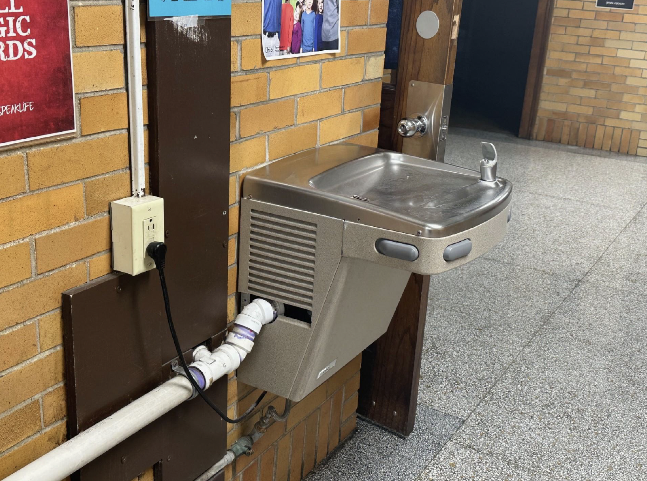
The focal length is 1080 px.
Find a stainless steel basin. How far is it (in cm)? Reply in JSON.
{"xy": [381, 190], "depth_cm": 241.0}
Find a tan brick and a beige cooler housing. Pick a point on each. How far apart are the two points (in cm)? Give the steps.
Tan brick: at (78, 160), depth ≈ 188.5 cm
Beige cooler housing: at (328, 287), depth ≈ 227.9 cm
Difference in the image plane ≈ 49.9 cm
Depth difference = 227.9 − 188.5 = 39.4 cm
Distance = √(difference in the image plane² + depth difference²) = √(49.9² + 39.4²) = 63.6 cm
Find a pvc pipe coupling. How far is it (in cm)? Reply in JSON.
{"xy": [235, 342], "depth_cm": 229.5}
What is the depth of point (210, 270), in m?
2.24
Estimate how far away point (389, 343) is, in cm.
304.8
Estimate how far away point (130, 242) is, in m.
1.97
